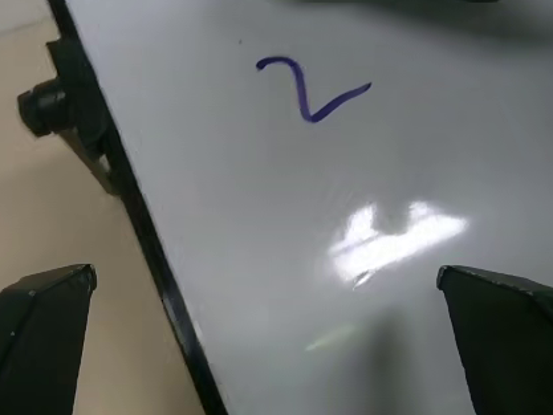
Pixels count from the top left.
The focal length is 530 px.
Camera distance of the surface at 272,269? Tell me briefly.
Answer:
The camera sees the surface at 272,269 at a depth of 12.3 centimetres.
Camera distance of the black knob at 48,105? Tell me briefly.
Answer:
The camera sees the black knob at 48,105 at a depth of 12.8 centimetres.
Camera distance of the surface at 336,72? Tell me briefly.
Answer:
The camera sees the surface at 336,72 at a depth of 14.1 centimetres.
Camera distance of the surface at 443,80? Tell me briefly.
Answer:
The camera sees the surface at 443,80 at a depth of 14.2 centimetres.
